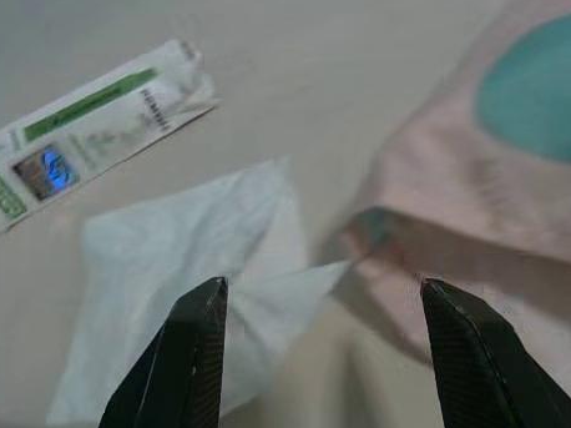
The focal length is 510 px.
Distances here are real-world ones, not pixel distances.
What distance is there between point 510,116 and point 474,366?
3.00 inches

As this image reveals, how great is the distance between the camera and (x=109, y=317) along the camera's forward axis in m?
0.21

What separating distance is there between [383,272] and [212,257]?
0.226 feet

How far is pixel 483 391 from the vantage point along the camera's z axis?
7.8 centimetres

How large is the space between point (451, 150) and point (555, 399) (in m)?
0.08

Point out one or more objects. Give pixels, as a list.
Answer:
- crumpled white tissue (187, 282)

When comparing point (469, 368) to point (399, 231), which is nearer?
point (469, 368)

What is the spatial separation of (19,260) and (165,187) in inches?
3.09

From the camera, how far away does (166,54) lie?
0.919ft

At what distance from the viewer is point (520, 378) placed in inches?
2.96

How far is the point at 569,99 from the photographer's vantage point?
12.7 cm

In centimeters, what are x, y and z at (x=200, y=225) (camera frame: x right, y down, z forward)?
(-3.7, 0.5, 22.1)

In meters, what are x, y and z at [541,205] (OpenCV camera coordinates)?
(0.066, -0.002, 0.131)

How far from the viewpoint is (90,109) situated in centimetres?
26.4

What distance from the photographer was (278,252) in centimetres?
20.0

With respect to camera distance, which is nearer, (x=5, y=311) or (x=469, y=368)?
(x=469, y=368)

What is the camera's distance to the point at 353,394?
17.2cm

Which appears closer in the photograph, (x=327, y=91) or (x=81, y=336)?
(x=81, y=336)
